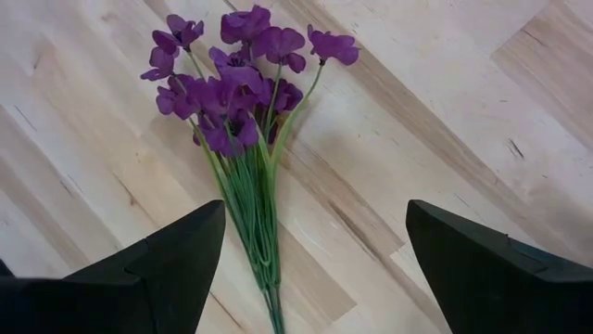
[request] Where along the depth axis is the magenta-purple spray seen at [246, 83], counting from the camera? Use a full sentence.
[reply] In camera coordinates, the magenta-purple spray seen at [246, 83] has a depth of 6.8 inches.
[request] Quick one: depth of point [283, 140]? Use a full sentence.
[reply] From where the picture was taken, point [283, 140] is about 8.3 inches away.
[request] Estimate the distance from the camera to point [463, 289]. Use a full sentence.
[reply] Seen from the camera, point [463, 289] lies at a depth of 3.1 inches.
[request] If I'm looking through this camera, how far away is point [128, 62]? Use a full sentence.
[reply] The z-distance from the camera to point [128, 62] is 9.9 inches.
[request] Is point [30, 224] at a shallower depth than point [421, 109]? Return a boolean.
[reply] false
[request] How far off is point [368, 262] from whoever took this picture? Use a full sentence.
[reply] From the viewpoint of this photo, point [368, 262] is 8.7 inches away.
